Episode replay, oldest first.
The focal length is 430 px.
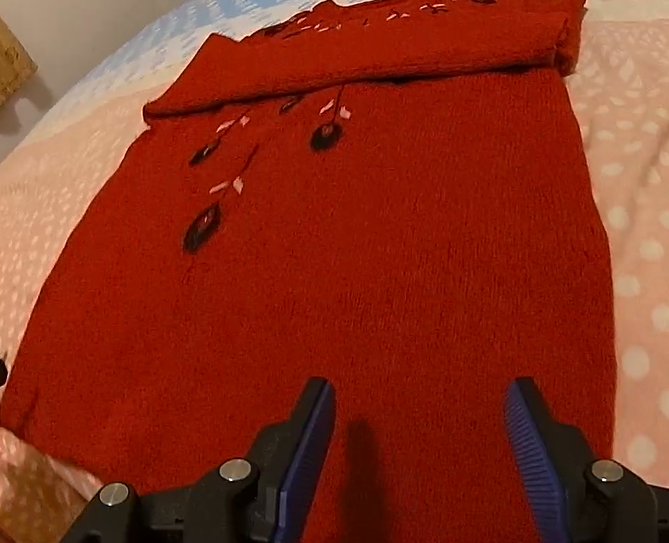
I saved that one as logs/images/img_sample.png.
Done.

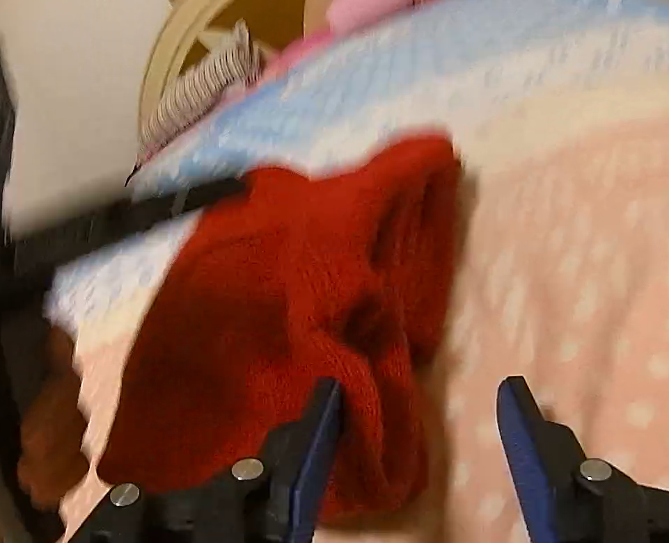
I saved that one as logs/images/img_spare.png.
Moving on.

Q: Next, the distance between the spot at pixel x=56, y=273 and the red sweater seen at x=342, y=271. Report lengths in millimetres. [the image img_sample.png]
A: 250 mm or so.
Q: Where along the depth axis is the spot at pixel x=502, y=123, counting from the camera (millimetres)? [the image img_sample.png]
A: About 200 mm.
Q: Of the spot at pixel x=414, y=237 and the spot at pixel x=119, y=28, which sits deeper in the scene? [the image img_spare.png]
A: The spot at pixel x=119, y=28 is further.
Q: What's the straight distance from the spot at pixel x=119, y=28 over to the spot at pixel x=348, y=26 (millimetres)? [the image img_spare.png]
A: I get 1311 mm.
